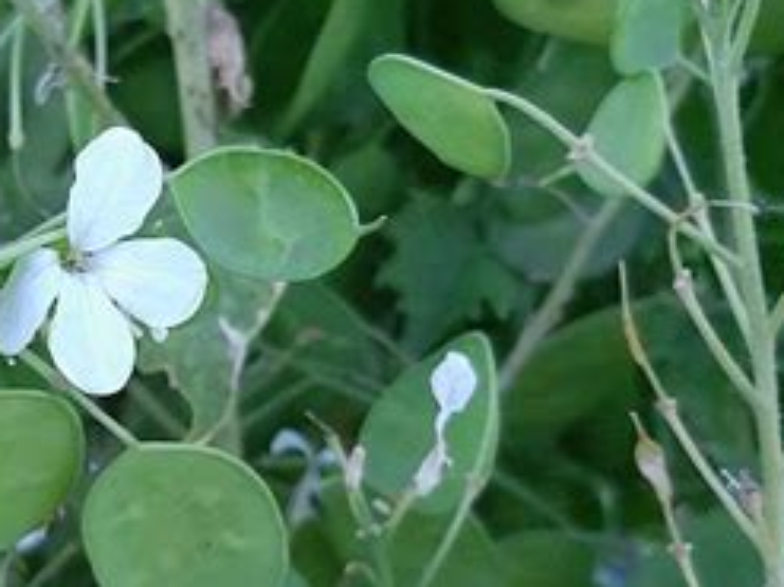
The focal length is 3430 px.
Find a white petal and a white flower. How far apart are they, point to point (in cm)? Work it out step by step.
White petal: pixel (112, 188), depth ≈ 42.7 cm
White flower: pixel (103, 271), depth ≈ 43.5 cm
Difference across the image ≈ 1.0 cm
Depth difference = 43.5 - 42.7 = 0.8 cm
Distance = sqrt(difference across the image^2 + depth difference^2) = sqrt(1.0^2 + 0.8^2) = 1.3 cm
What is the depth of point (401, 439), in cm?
50.3
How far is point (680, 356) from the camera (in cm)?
56.1
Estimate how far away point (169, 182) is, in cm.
43.6
